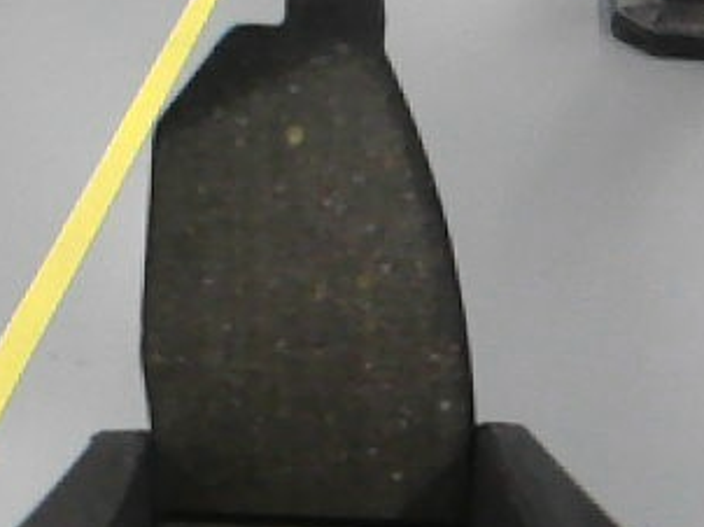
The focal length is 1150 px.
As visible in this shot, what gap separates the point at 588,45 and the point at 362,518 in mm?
2114

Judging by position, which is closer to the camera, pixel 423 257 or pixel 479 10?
pixel 423 257

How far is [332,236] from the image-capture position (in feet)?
0.411

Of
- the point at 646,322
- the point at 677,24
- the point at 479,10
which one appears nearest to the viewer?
the point at 646,322

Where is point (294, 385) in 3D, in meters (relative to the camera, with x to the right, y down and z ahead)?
(-0.006, 0.013, 0.124)

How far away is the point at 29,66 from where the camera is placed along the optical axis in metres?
2.123

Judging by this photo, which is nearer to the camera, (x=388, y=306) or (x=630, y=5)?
(x=388, y=306)

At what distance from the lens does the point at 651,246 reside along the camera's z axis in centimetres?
170.5

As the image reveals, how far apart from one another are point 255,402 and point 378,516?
18 mm

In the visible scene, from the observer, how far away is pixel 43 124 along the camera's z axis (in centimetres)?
196.4

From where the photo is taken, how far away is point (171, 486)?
12.3 cm

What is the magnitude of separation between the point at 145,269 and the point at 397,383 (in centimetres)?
3.0

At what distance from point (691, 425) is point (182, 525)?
4.580 feet

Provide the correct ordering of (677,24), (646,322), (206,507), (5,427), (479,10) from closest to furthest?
1. (206,507)
2. (5,427)
3. (646,322)
4. (677,24)
5. (479,10)

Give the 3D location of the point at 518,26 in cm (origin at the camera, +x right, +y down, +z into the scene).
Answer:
(31.9, -45.3, 221.2)

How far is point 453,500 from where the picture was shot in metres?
0.123

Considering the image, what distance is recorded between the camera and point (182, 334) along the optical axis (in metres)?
0.124

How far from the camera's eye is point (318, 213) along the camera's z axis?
0.412 ft

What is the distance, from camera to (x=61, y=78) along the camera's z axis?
2085mm

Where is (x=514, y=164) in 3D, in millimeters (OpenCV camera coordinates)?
(260, -159, 1862)

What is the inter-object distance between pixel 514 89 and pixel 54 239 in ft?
2.764

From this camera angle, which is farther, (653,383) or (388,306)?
(653,383)

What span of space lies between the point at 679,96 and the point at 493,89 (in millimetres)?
317
